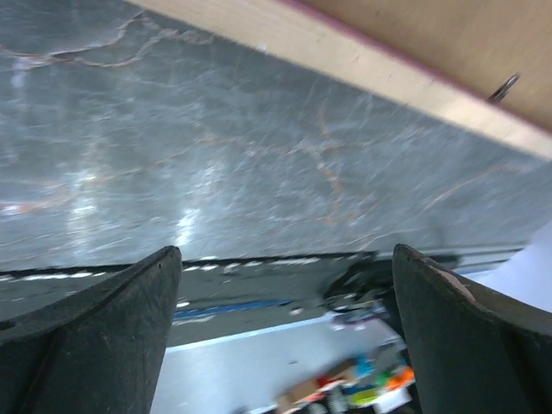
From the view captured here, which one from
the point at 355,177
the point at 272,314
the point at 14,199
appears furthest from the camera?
the point at 272,314

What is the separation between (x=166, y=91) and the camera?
0.14m

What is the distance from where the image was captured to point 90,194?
16.1 centimetres

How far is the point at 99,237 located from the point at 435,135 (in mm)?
200

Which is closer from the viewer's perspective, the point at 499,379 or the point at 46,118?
the point at 499,379

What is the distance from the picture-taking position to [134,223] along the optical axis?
0.19 meters

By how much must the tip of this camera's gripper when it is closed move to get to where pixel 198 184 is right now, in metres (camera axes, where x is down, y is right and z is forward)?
(-0.030, -0.041, 0.032)

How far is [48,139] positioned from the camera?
0.442 feet

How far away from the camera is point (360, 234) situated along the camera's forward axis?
29.8cm

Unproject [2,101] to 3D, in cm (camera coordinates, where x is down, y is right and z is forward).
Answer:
(-3.3, -8.6, 11.9)

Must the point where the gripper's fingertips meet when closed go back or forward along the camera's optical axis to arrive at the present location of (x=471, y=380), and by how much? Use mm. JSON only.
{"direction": "back", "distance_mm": 67}

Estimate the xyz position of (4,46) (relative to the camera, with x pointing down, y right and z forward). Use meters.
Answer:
(-0.046, -0.077, 0.108)

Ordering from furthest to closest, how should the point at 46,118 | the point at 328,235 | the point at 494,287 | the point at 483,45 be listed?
the point at 494,287
the point at 328,235
the point at 483,45
the point at 46,118

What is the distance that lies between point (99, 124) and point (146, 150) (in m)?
0.02

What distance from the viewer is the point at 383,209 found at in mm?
278

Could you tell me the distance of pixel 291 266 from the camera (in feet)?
0.96

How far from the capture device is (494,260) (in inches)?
22.05

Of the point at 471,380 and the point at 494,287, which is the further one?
the point at 494,287

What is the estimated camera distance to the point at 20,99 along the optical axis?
0.396 feet

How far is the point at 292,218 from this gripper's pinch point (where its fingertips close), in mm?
91

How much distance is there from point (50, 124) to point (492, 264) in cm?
62.2

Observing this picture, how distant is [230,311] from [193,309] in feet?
0.13

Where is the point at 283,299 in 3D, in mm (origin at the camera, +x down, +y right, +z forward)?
(84, 7, 336)

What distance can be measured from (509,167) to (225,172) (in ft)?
0.85

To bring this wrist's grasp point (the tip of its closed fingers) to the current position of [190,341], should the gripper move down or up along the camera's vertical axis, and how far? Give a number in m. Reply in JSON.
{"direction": "down", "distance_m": 0.098}

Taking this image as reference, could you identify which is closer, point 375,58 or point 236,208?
point 375,58

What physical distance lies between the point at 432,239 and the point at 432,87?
23.9 cm
